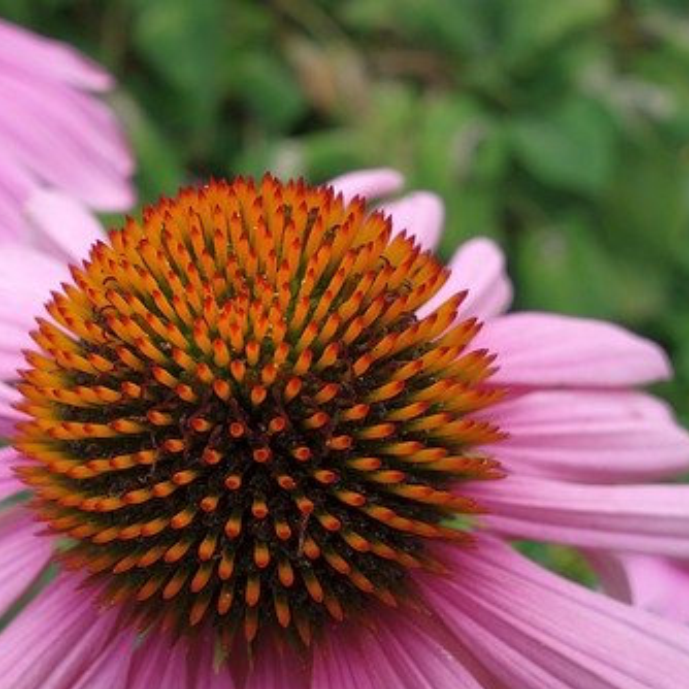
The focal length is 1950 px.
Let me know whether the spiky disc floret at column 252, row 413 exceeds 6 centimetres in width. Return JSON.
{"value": false}
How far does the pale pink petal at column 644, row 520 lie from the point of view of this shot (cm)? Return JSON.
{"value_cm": 13.7}
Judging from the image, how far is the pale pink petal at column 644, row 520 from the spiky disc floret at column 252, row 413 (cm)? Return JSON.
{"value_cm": 2.9}
